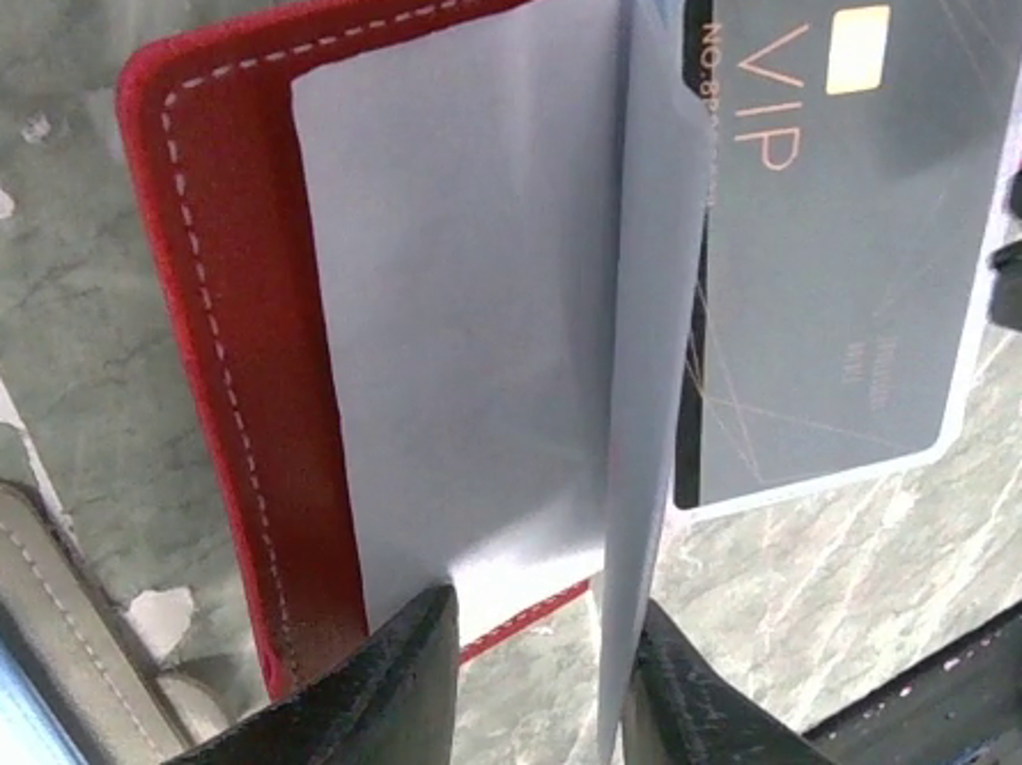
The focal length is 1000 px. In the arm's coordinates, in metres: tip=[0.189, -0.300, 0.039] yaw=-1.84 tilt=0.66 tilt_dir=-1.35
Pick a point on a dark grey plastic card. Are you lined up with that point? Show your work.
Dark grey plastic card: pixel (848, 63)
Going straight down, the gripper lands at: (515, 588)
Error right in the picture ≈ 0.053 m
Error up in the picture ≈ 0.072 m
Picture right, in the arm's axes = (cos(yaw), sin(yaw)) = (cos(-1.84), sin(-1.84)) = (-0.266, -0.964)
Picture up, in the arm's axes = (-sin(yaw), cos(yaw)) = (0.964, -0.266)
Move = error right × picture right + error up × picture up = 0.053 × (-0.266, -0.964) + 0.072 × (0.964, -0.266) = (0.055, -0.070) m
New position = tip + move = (0.189, -0.300) + (0.055, -0.070) = (0.244, -0.370) m
Length of the move = √(0.055² + (-0.070)²) = 0.089 m
Lined up (within 0.02 m)? 0.089 ≥ 0.02, so no
